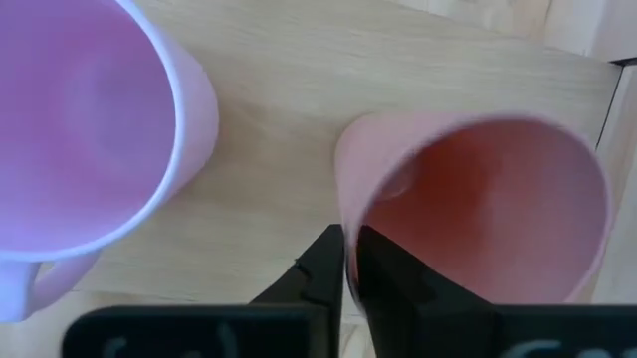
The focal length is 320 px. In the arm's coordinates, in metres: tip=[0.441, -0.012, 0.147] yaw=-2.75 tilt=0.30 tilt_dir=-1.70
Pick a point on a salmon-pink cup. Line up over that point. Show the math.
Salmon-pink cup: at (479, 188)
Going straight down, the gripper lands at: (315, 199)
Offset right in the image ~ 0.067 m
Offset up in the image ~ 0.012 m
Image right, in the arm's axes = (cos(yaw), sin(yaw)) = (cos(-2.75), sin(-2.75)) = (-0.924, -0.382)
Image up, in the arm's axes = (-sin(yaw), cos(yaw)) = (0.382, -0.924)
Move = offset right * image right + offset up * image up = 0.067 * (-0.924, -0.382) + 0.012 * (0.382, -0.924) = (-0.057, -0.037) m
Target = tip + move = (0.441, -0.012) + (-0.057, -0.037) = (0.384, -0.049) m
Distance to move = sqrt((-0.057)**2 + (-0.037)**2) = 0.068 m
Lined up already (within 0.02 m)? 0.068 >= 0.02, so no
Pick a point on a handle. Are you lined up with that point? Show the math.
Handle: at (27, 294)
Going straight down, the gripper lands at: (315, 199)
Offset right in the image ~ -0.105 m
Offset up in the image ~ -0.016 m
Image right, in the arm's axes = (cos(yaw), sin(yaw)) = (cos(-2.75), sin(-2.75)) = (-0.924, -0.382)
Image up, in the arm's axes = (-sin(yaw), cos(yaw)) = (0.382, -0.924)
Move = offset right * image right + offset up * image up = -0.105 * (-0.924, -0.382) + (-0.016) * (0.382, -0.924) = (0.091, 0.055) m
Target = tip + move = (0.441, -0.012) + (0.091, 0.055) = (0.532, 0.043) m
Distance to move = sqrt(0.091**2 + 0.055**2) = 0.106 m
Lined up (within 0.02 m)? 0.106 >= 0.02, so no
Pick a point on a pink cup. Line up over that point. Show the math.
Pink cup: at (109, 118)
Going straight down, the gripper lands at: (315, 199)
Offset right in the image ~ -0.108 m
Offset up in the image ~ 0.047 m
Image right, in the arm's axes = (cos(yaw), sin(yaw)) = (cos(-2.75), sin(-2.75)) = (-0.924, -0.382)
Image up, in the arm's axes = (-sin(yaw), cos(yaw)) = (0.382, -0.924)
Move = offset right * image right + offset up * image up = -0.108 * (-0.924, -0.382) + 0.047 * (0.382, -0.924) = (0.118, -0.002) m
Target = tip + move = (0.441, -0.012) + (0.118, -0.002) = (0.559, -0.014) m
Distance to move = sqrt(0.118**2 + (-0.002)**2) = 0.118 m
Lined up already (within 0.02 m)? 0.118 >= 0.02, so no
